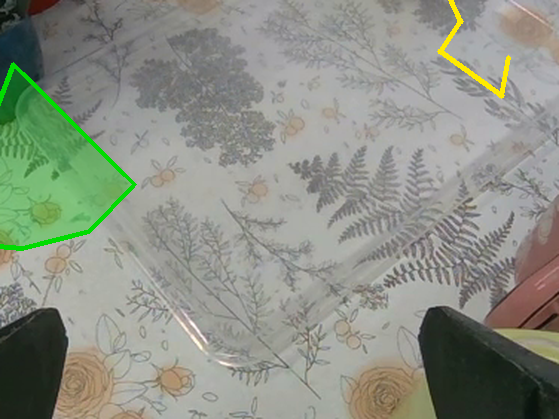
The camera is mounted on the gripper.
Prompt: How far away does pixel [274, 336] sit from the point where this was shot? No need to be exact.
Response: Pixel [274, 336] sits about 365 mm away.

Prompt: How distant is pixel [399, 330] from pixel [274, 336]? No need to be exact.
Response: The distance is about 72 mm.

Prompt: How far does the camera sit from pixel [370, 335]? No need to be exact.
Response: I'd say 368 mm.

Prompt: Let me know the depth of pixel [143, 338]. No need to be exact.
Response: It's roughly 362 mm from the lens.

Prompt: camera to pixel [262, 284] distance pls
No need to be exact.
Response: Roughly 382 mm from the viewpoint.

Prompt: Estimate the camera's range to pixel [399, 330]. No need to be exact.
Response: Looks like 371 mm.

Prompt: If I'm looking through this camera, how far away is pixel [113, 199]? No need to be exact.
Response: About 409 mm from the camera.

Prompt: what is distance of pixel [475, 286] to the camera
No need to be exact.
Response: 387 mm or so.

